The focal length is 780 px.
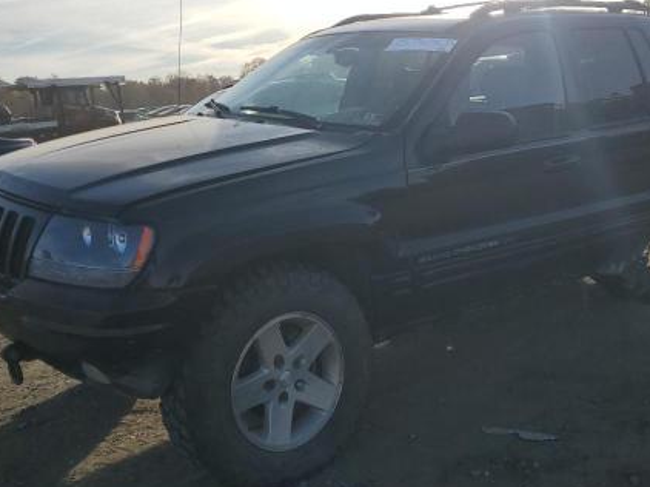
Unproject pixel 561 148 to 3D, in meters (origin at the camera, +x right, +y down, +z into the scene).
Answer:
(1.28, -0.51, 4.19)

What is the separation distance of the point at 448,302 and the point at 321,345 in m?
0.82

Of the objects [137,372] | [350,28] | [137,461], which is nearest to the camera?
[137,372]

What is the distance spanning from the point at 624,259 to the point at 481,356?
1152 mm

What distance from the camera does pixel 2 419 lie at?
415 cm

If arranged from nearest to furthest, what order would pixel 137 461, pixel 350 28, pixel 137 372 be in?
1. pixel 137 372
2. pixel 137 461
3. pixel 350 28

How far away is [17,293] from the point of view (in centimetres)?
308

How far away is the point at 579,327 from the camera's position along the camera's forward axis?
16.7 feet

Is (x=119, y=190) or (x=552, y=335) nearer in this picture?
(x=119, y=190)

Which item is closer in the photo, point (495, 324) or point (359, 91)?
point (359, 91)

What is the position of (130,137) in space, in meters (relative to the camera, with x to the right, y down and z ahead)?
(-0.98, -0.53, 3.92)

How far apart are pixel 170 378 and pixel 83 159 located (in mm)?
1098

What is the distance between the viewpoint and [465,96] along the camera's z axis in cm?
385

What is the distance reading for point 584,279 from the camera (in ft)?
19.6

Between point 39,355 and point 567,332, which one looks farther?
point 567,332

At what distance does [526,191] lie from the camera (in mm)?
4063

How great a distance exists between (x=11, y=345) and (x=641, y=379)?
322 cm

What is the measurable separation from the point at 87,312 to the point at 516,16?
275cm

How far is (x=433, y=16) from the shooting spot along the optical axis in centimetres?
443

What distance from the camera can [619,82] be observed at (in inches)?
182

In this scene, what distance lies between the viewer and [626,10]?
4.94 m

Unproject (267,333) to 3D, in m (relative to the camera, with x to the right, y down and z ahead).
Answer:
(-0.24, 0.37, 3.23)

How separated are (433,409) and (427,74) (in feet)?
5.61
